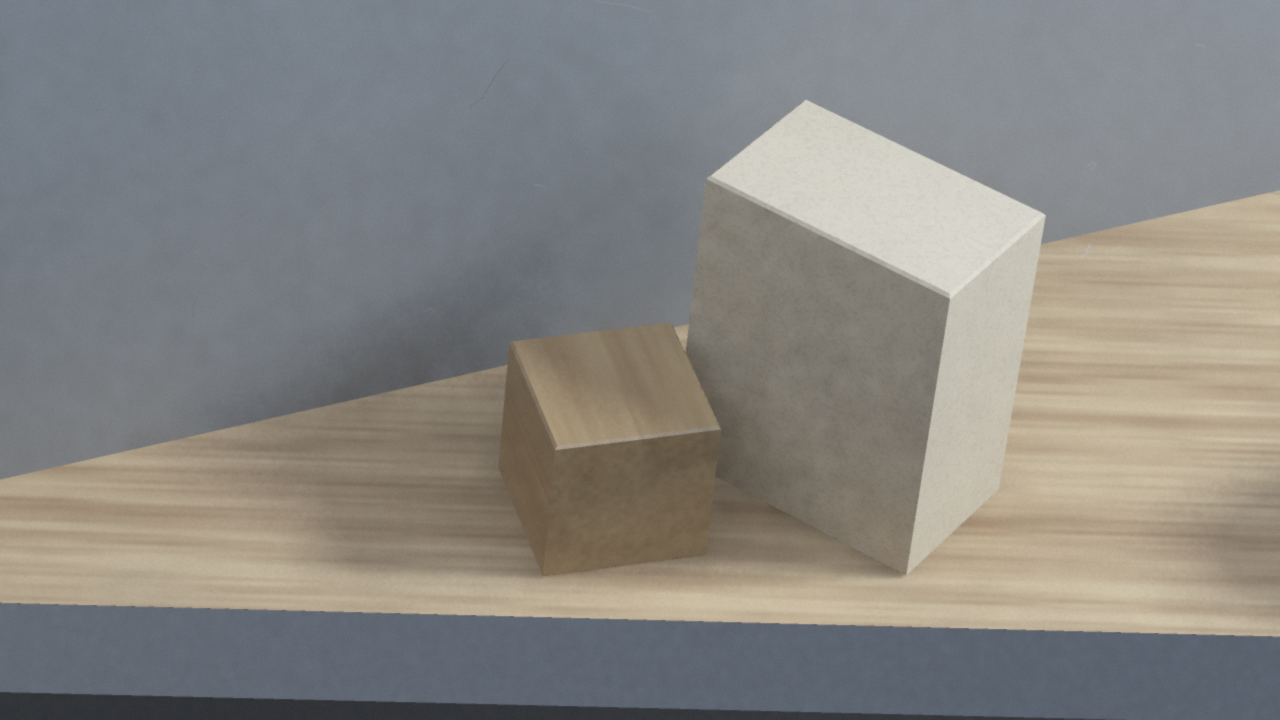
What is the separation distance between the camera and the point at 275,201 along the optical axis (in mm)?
1197

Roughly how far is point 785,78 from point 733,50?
0.020m

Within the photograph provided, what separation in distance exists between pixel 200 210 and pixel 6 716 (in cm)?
43.8

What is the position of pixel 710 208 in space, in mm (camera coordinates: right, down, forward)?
(17, -36, 1192)

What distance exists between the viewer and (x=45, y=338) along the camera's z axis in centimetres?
119.2

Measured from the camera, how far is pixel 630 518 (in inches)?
47.19

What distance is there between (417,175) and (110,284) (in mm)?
79

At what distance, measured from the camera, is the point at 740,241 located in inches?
46.90

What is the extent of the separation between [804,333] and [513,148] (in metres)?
0.087

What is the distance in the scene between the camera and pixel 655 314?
127.6 centimetres

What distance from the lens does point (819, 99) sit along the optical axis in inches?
49.38

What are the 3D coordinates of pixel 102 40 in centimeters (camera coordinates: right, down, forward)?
(-12.2, -7.3, 114.5)

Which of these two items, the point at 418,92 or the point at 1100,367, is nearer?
the point at 418,92

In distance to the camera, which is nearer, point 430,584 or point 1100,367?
point 430,584

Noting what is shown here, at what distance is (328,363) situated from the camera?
1237mm

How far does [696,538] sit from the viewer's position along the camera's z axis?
1.209 meters
